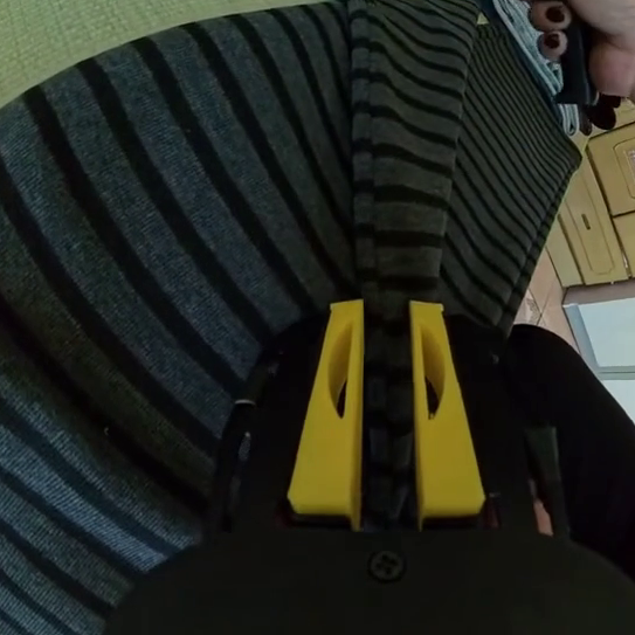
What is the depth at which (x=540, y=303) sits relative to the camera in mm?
1363

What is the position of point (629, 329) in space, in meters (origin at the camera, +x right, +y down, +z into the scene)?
(1.681, 0.063, 1.248)

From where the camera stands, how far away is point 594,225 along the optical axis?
1161 millimetres

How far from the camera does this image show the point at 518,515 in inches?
2.05

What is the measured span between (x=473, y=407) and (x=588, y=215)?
171.3 centimetres

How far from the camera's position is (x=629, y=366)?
4.528ft

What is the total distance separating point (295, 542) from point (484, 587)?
0.034m

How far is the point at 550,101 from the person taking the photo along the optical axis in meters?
0.406

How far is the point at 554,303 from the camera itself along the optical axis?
1452 millimetres

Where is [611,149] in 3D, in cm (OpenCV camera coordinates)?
(118.8, -73.4, 89.5)

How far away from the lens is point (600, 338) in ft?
4.726

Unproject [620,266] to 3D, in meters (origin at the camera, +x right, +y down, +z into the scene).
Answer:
(1.501, -0.272, 1.170)

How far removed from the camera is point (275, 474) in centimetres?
7.1

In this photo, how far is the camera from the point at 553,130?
378 millimetres

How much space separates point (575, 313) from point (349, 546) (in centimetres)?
201.4

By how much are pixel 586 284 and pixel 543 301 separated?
1.177 feet
